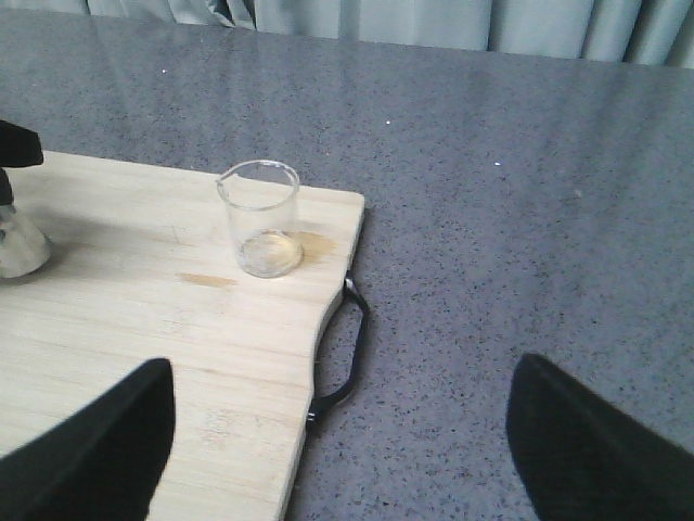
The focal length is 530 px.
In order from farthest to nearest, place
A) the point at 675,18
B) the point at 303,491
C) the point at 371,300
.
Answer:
1. the point at 675,18
2. the point at 371,300
3. the point at 303,491

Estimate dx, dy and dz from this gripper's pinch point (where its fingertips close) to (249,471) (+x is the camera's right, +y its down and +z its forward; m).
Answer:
(-0.049, 0.074, 0.137)

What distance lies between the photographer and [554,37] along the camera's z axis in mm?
635

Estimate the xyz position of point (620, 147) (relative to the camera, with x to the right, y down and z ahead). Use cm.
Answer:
(25.3, -9.5, 50.2)

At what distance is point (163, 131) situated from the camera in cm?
50.8

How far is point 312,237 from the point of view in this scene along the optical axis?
14.82 inches

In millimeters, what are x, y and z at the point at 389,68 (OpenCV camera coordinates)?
(45, -208, 617)

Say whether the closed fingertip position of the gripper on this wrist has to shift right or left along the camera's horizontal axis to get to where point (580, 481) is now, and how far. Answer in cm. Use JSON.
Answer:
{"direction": "right", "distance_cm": 3.8}

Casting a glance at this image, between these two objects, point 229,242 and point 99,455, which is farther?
point 229,242

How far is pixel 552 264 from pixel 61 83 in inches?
20.77

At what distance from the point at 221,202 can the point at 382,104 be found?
0.758 ft

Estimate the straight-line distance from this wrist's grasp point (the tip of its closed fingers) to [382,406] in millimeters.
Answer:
192

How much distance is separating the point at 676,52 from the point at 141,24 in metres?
0.659

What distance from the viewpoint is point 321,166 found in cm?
47.3

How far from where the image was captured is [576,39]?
0.629m

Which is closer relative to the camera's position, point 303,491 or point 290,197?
point 303,491

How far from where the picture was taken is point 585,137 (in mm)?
513

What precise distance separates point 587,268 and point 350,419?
8.19 inches

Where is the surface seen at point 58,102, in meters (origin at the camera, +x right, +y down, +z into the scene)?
(-0.297, -0.148, 0.542)

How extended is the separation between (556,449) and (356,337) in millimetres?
242

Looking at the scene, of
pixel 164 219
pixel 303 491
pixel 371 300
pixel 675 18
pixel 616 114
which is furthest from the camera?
pixel 675 18

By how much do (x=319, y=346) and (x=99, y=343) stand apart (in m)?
0.127

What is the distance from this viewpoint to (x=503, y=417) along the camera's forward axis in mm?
297

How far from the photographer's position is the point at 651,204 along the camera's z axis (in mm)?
439

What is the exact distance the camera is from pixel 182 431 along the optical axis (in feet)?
0.881

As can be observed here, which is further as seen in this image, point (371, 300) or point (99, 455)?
point (371, 300)

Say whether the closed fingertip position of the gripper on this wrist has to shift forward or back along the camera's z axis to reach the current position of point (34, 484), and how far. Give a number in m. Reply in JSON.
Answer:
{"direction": "back", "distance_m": 0.049}
